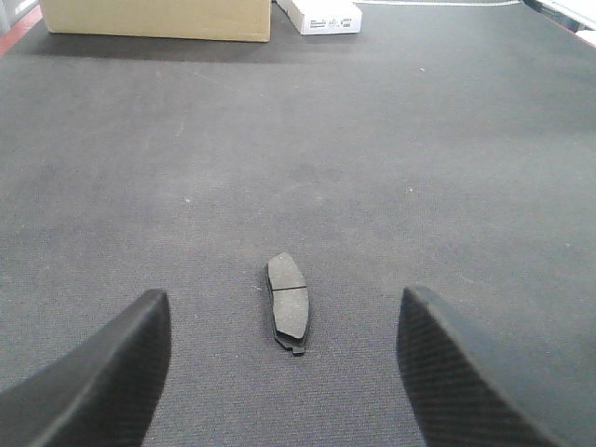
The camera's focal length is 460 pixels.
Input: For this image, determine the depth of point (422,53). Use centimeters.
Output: 97.8 centimeters
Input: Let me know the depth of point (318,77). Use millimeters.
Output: 847 millimeters
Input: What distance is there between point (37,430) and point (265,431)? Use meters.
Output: 0.306 meters
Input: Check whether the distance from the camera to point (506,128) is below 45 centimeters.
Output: No
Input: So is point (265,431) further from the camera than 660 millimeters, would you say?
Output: No
